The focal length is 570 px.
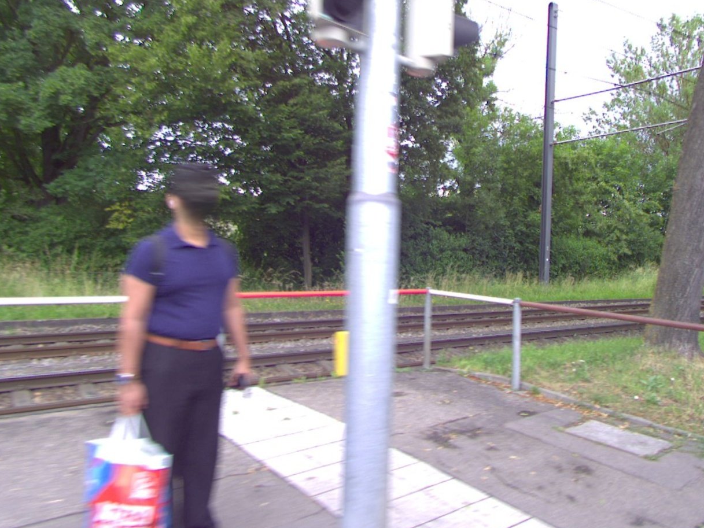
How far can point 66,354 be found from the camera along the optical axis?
8833mm

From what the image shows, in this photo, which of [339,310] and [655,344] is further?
[339,310]

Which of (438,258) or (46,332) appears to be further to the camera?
(438,258)

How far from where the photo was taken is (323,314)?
13.9 m

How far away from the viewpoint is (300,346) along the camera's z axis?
379 inches

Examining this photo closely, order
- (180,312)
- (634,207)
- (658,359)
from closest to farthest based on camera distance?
(180,312)
(658,359)
(634,207)

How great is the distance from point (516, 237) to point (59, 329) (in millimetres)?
18551

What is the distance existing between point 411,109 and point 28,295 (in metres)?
11.6

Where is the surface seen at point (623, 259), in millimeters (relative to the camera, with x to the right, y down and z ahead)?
(13662, -233, 28285)

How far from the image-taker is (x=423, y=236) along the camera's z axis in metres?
23.1

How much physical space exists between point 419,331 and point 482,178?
14179mm

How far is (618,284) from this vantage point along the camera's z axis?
943 inches

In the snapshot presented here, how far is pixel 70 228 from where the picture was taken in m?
17.3

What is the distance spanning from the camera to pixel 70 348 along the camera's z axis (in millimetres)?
8883

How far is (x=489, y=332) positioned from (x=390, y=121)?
9962mm

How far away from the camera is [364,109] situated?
2.52 m

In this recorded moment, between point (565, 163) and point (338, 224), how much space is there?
1007 cm

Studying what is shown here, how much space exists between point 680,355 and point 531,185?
19.5 m

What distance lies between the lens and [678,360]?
19.6 ft

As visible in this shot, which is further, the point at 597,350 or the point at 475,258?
the point at 475,258

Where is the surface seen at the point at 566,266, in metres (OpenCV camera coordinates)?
(10.20, 0.14, 26.82)

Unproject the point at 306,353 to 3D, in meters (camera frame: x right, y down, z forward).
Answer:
(-0.67, 1.29, 8.71)

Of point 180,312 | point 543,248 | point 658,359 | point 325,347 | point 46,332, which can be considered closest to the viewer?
point 180,312
